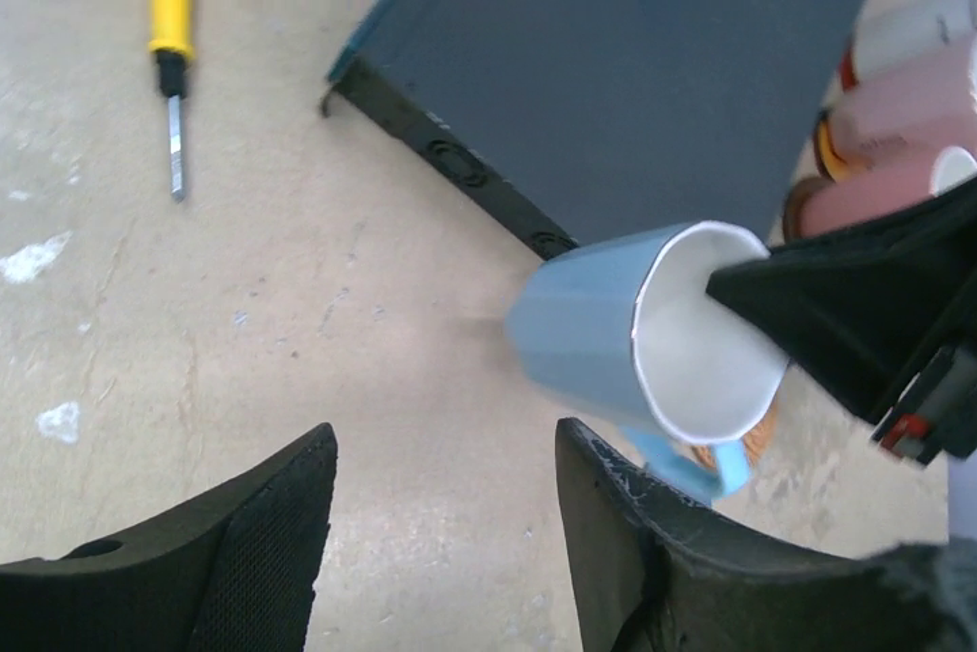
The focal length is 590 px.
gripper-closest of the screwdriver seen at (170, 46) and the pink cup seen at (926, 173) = The screwdriver.
